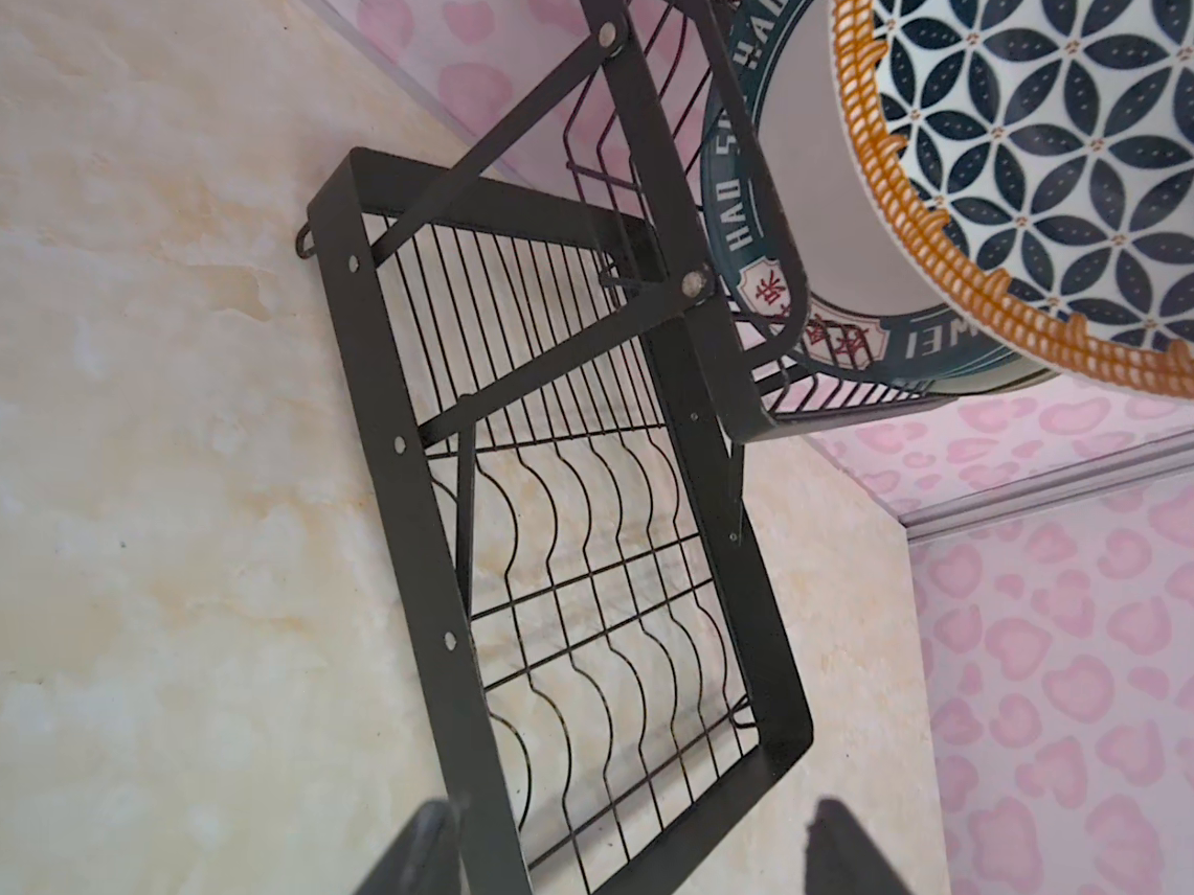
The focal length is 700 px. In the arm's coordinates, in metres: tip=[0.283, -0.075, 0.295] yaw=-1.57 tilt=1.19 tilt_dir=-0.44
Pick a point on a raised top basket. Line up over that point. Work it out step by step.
Raised top basket: pixel (648, 86)
Going straight down, the gripper lands at: (76, 860)
Error right in the picture ≈ 0.042 m
Error up in the picture ≈ 0.229 m
Picture right, in the arm's axes = (cos(yaw), sin(yaw)) = (cos(-1.57), sin(-1.57)) = (0.001, -1.000)
Picture up, in the arm's axes = (-sin(yaw), cos(yaw)) = (1.000, 0.001)
Move = error right · picture right + error up · picture up = 0.042 · (0.001, -1.000) + 0.229 · (1.000, 0.001) = (0.229, -0.042) m
Target = tip + move = (0.283, -0.075) + (0.229, -0.042) = (0.512, -0.117) m
Distance to move = √(0.229² + (-0.042)²) = 0.233 m
Lined up to begin with (within 0.02 m)? 0.233 ≥ 0.02, so no
